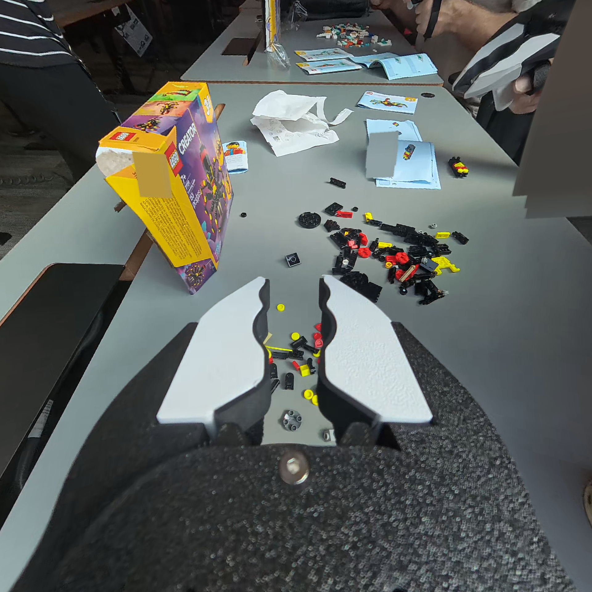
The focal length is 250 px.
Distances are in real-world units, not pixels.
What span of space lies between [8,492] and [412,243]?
446 millimetres

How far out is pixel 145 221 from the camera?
0.20 metres

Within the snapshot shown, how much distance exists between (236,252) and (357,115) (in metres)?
0.49

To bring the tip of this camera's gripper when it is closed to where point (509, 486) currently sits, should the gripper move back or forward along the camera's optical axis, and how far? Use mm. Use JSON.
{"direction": "back", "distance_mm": 93}

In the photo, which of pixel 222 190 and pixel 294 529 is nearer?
pixel 294 529

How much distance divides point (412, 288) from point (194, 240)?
0.802 feet

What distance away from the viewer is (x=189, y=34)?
3.80 meters

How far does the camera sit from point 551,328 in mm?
257

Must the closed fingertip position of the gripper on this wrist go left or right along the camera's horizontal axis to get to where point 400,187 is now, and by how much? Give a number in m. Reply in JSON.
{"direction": "right", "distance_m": 0.170}

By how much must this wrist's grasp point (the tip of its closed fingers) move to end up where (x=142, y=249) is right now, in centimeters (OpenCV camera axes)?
(-20.1, -5.2, 18.4)

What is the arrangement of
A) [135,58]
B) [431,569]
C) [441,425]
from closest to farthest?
[431,569]
[441,425]
[135,58]

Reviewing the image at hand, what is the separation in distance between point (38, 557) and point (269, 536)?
3.9 centimetres

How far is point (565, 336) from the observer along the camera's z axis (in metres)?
0.25

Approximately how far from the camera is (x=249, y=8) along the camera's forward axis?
136.8 centimetres

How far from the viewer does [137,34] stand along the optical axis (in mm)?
3064

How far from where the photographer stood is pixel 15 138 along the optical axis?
6.646 feet

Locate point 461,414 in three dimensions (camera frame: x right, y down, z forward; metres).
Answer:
(0.042, 0.030, 0.063)

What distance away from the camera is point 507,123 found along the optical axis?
0.90 metres

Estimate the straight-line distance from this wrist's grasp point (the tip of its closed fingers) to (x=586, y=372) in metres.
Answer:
0.29

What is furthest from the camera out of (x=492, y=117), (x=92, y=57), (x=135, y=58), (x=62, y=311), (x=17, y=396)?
(x=135, y=58)

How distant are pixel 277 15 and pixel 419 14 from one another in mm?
485

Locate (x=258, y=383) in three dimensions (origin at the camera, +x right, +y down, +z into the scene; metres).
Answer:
(-0.011, 0.025, 0.070)

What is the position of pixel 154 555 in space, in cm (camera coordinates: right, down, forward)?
(-2.2, 4.1, 3.9)

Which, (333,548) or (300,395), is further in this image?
(300,395)

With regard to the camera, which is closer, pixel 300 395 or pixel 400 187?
pixel 300 395

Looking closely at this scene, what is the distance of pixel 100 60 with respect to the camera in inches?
119.86

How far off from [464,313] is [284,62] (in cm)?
90.2
